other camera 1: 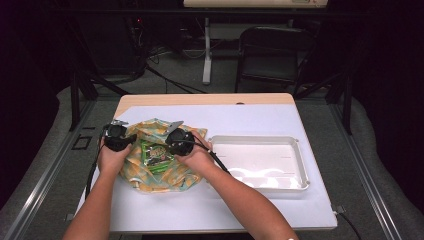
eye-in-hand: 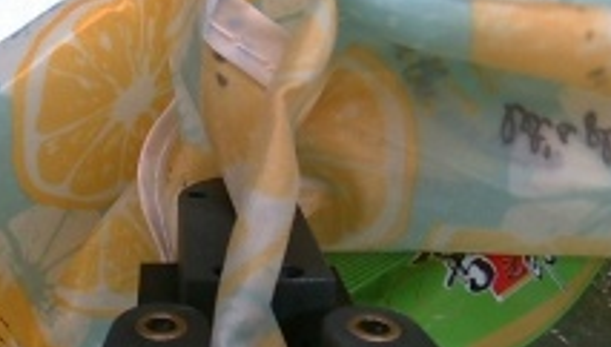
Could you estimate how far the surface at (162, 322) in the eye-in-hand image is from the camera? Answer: 0.073 metres
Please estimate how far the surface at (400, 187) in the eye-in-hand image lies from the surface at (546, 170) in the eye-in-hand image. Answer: 0.022 metres
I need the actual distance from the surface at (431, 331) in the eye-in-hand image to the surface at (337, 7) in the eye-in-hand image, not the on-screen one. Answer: 0.056 metres
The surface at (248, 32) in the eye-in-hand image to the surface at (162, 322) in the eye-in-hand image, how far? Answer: 0.047 metres
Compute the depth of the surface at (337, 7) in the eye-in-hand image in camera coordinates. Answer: 0.096 metres
